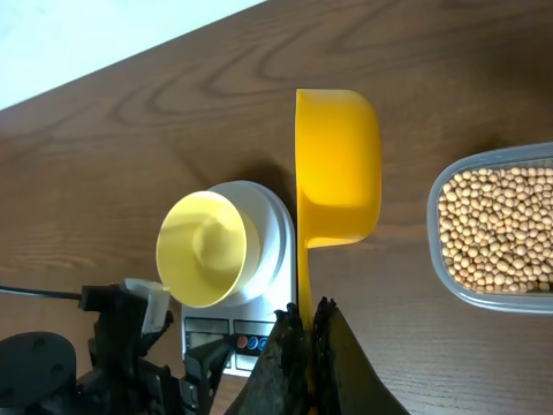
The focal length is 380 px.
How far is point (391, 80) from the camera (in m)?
0.41
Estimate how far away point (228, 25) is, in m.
0.54
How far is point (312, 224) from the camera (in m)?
0.10
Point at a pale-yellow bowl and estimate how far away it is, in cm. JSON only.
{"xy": [202, 249], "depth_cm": 43.0}
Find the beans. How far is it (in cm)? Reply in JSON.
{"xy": [544, 225], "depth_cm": 28.3}
